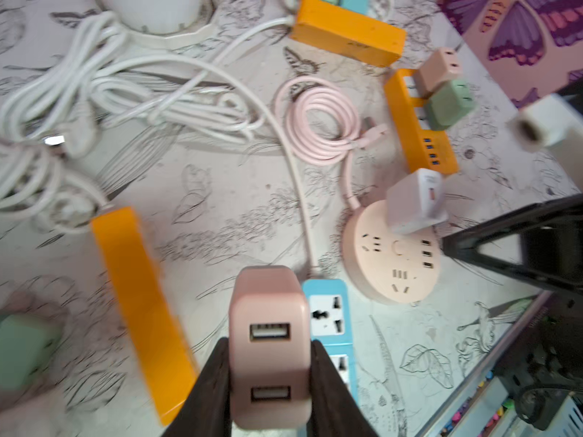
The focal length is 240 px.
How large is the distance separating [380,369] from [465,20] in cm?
59.2

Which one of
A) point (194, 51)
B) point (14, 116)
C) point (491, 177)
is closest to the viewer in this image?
point (14, 116)

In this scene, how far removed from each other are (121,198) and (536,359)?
0.497 metres

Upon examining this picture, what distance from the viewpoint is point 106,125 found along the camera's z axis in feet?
0.786

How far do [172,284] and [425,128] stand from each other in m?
0.362

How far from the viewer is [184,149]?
0.880 feet

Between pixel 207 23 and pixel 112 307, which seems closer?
pixel 112 307

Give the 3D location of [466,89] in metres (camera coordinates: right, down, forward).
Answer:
(0.213, -0.150, 0.319)

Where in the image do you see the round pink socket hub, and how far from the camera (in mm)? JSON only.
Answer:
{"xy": [391, 260], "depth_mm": 278}

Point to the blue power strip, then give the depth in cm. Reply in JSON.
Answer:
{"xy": [326, 302], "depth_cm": 24.3}

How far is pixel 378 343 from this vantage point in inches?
10.97

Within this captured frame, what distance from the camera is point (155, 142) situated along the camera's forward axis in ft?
0.853

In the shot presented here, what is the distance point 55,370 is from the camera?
188mm

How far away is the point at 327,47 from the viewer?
0.362 meters

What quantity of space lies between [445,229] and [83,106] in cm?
44.4

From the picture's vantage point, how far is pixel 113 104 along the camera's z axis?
23.7 cm

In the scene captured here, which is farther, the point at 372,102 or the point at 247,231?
the point at 372,102

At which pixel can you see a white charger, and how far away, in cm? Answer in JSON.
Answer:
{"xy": [413, 204], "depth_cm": 25.4}

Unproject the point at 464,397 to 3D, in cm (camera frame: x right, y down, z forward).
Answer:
(19.0, 18.6, 29.2)

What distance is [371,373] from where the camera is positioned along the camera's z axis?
10.55 inches
